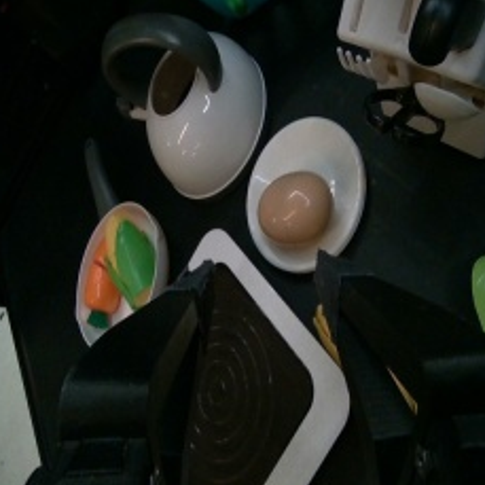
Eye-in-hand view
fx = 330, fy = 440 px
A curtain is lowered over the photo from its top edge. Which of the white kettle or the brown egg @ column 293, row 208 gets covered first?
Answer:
the white kettle
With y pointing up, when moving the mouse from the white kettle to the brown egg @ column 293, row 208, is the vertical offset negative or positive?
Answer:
negative
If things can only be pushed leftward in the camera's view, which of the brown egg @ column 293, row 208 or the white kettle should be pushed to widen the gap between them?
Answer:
the white kettle
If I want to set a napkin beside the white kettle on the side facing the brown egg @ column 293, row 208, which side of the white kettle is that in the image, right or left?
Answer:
right
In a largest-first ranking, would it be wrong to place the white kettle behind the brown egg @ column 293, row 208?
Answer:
yes
